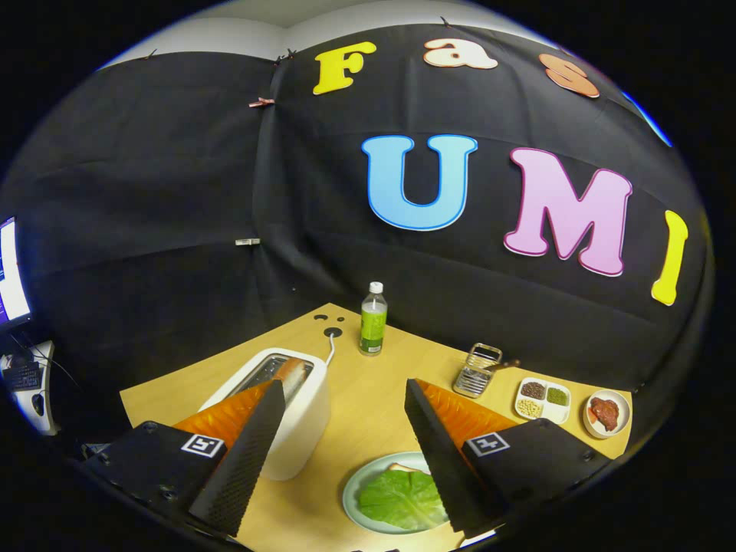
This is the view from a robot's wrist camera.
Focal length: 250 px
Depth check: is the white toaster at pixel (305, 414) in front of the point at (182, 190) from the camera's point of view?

Yep

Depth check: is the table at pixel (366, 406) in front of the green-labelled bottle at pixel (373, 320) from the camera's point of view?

Yep

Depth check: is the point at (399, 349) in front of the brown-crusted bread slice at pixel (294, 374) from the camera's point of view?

Nope

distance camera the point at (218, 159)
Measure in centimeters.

I'd say 75.8 cm.

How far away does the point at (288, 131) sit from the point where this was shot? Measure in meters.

Estimated at 0.795 m.

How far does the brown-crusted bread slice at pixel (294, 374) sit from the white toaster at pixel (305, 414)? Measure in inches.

It comes to 2.4 in.

